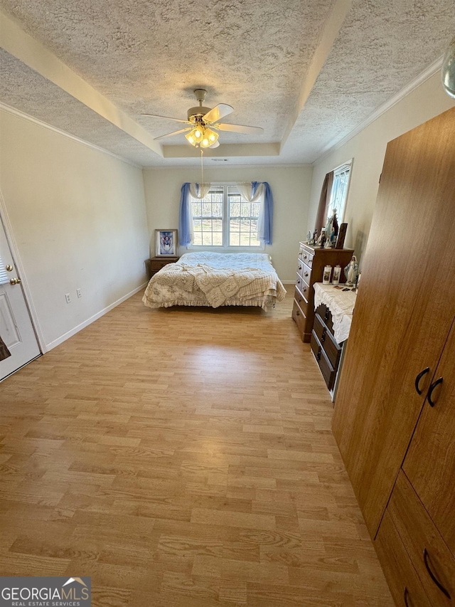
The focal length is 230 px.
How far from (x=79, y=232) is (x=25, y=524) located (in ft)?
9.88

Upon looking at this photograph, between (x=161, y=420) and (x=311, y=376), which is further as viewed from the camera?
(x=311, y=376)

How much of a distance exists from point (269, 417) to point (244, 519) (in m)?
0.68

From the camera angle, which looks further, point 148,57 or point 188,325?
point 188,325

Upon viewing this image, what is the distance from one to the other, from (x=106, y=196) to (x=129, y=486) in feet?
12.7

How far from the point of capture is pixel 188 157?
13.6 feet

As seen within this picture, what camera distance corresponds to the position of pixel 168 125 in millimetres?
3201

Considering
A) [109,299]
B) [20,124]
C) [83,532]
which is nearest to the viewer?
[83,532]

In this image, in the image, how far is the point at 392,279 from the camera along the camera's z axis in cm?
102

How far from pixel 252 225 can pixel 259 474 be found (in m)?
4.75

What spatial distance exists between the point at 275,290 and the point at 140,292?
9.47 feet

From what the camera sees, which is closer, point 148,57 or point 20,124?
point 148,57

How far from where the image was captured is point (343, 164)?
3.02m

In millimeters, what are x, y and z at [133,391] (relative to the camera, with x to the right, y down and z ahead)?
(-836, 782, 2039)

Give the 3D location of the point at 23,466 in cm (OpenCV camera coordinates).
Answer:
(-127, 101, 143)

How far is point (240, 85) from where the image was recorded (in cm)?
217

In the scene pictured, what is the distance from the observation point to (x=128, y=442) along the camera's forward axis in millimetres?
1581

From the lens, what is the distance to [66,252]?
2898 millimetres

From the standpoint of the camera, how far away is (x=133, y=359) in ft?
8.20

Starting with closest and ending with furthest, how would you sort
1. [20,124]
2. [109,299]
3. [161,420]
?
[161,420] < [20,124] < [109,299]

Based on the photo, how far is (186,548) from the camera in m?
1.08

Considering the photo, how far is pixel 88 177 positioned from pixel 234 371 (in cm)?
332

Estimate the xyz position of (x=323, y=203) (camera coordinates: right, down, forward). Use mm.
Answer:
(1576, -1641, 3789)
